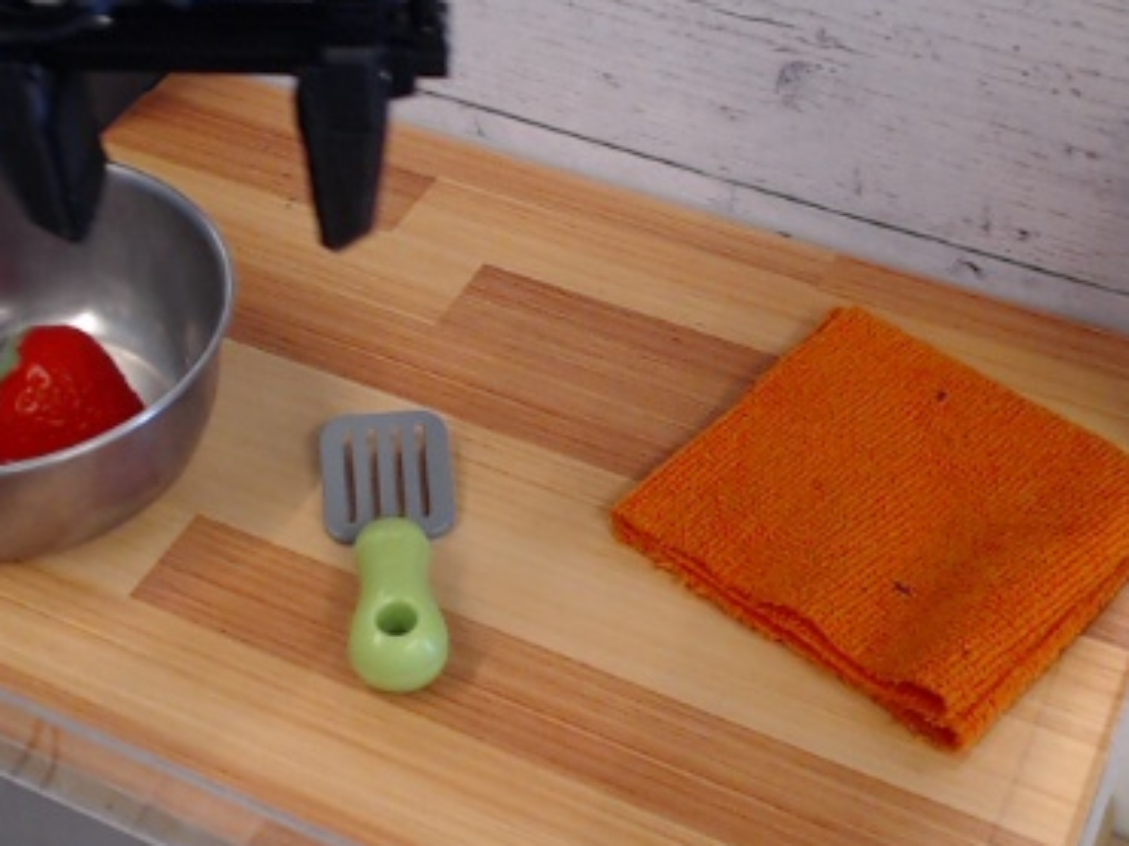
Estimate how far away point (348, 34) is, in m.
0.33
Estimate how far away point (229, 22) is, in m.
0.34
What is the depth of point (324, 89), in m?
0.33
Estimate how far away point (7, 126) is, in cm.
34.3
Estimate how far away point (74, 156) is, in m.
0.37
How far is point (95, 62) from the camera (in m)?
0.34
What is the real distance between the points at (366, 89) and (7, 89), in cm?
6.6
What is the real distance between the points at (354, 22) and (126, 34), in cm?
4.3
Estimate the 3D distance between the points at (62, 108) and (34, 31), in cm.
2.3
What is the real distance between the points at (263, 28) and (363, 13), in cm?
2.0
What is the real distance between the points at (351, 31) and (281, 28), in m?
0.01
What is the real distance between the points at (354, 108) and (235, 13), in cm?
2.9
